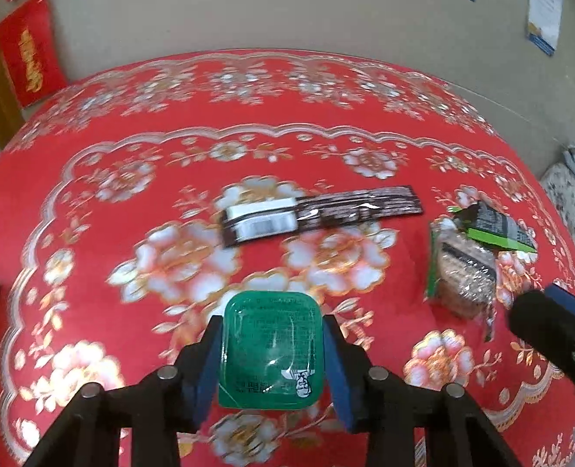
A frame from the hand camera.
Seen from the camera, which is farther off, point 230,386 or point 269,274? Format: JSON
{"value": "point 269,274"}
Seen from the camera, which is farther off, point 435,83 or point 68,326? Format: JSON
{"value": "point 435,83"}
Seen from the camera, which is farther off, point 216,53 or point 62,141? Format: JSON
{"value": "point 216,53"}
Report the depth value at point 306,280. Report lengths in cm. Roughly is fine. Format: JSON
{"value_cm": 14}
